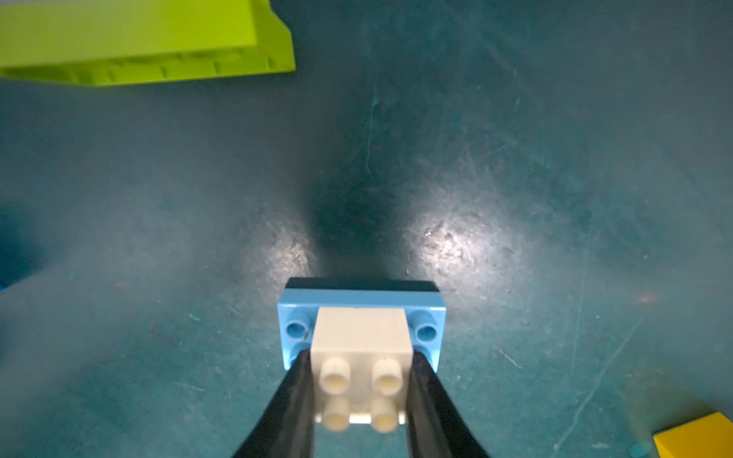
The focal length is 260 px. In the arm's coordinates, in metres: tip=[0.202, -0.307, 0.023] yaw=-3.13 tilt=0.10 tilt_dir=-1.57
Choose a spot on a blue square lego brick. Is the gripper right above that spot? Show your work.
Blue square lego brick: at (299, 304)
Where the gripper would land: (362, 367)
Offset right in the picture ~ -0.023 m
Offset up in the picture ~ 0.023 m
Picture right, in the arm's axes = (cos(yaw), sin(yaw)) = (cos(-3.13), sin(-3.13)) = (-1.000, -0.012)
Picture up, in the arm's axes = (-sin(yaw), cos(yaw)) = (0.012, -1.000)
Move = offset right * picture right + offset up * picture up = -0.023 * (-1.000, -0.012) + 0.023 * (0.012, -1.000) = (0.023, -0.023) m
New position = tip + move = (0.202, -0.307) + (0.023, -0.023) = (0.225, -0.330) m
Distance to move = sqrt(0.023**2 + (-0.023)**2) = 0.033 m
Lined up (within 0.02 m)? 0.033 >= 0.02, so no
